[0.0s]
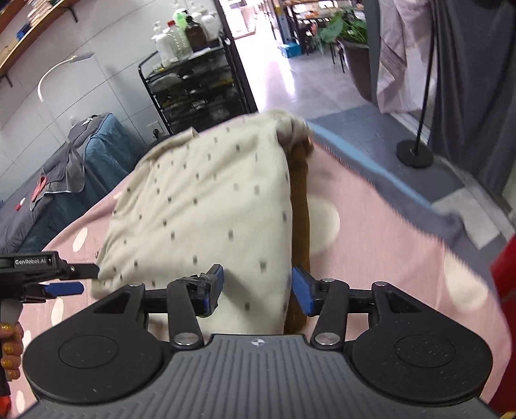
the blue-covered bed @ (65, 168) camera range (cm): 74.3
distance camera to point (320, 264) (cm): 20.6
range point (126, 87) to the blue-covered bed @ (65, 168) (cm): 66.0
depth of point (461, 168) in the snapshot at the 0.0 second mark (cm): 85.1
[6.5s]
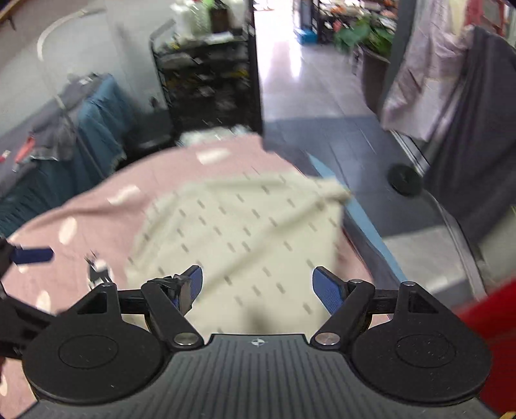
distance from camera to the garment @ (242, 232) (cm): 26.6
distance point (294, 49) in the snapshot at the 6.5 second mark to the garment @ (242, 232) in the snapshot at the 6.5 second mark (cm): 345.6
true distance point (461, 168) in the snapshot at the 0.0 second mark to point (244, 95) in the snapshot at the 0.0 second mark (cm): 107.4
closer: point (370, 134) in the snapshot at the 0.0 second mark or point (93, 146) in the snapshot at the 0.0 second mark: point (93, 146) in the snapshot at the 0.0 second mark
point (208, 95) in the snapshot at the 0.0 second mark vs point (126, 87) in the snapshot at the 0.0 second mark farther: point (126, 87) in the snapshot at the 0.0 second mark
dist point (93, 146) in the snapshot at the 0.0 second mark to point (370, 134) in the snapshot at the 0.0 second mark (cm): 156.9
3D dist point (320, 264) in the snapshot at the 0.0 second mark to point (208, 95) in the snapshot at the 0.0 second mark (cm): 85.4
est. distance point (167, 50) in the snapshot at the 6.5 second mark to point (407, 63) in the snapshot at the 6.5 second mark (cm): 128.6
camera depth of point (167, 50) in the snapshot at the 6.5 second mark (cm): 62.1
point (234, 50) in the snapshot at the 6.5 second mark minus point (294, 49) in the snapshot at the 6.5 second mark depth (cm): -216.1
